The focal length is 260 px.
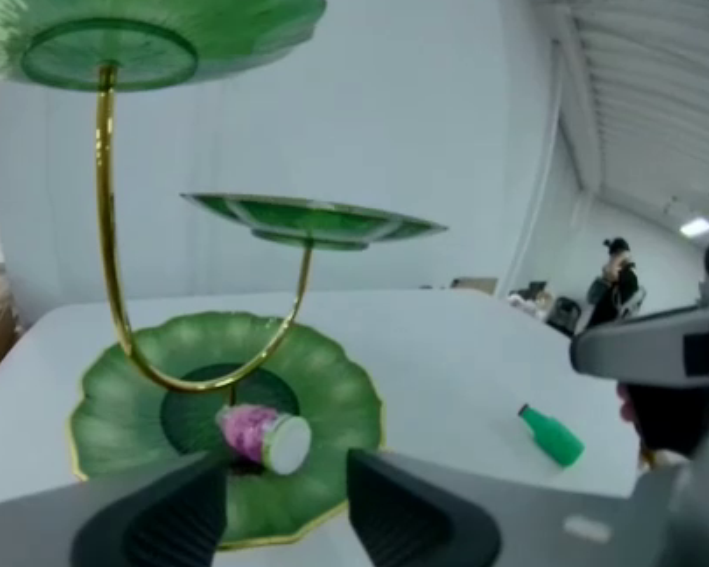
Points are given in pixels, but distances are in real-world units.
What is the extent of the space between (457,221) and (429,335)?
0.716 meters

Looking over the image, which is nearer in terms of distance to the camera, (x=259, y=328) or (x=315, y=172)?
(x=259, y=328)

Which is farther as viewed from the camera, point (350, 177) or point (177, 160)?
point (350, 177)

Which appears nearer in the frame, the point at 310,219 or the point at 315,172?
the point at 310,219

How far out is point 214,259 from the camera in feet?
1.573

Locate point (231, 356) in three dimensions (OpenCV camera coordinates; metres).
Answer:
(-0.129, 0.077, 0.253)

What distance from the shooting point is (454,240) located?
3.573 feet

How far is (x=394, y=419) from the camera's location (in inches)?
10.16

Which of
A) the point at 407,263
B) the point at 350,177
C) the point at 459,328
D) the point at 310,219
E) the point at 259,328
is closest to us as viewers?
the point at 310,219

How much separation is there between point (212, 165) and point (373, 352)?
424mm

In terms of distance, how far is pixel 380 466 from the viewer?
9.0 centimetres

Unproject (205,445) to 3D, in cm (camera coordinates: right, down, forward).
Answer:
(-10.3, 11.8, 14.8)

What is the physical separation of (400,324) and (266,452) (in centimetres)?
38.9

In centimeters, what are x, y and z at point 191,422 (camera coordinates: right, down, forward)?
(-12.4, 11.0, 16.2)

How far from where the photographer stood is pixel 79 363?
178 millimetres

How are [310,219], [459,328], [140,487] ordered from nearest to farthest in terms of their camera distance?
[140,487] → [310,219] → [459,328]

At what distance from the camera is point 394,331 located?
0.460 meters

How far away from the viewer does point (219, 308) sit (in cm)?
38.5

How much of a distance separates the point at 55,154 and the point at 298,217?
45.5 cm

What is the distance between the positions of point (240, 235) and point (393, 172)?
0.451 metres

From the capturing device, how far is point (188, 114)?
360 mm

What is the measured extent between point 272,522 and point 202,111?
1.824ft

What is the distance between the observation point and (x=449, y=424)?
0.270 metres
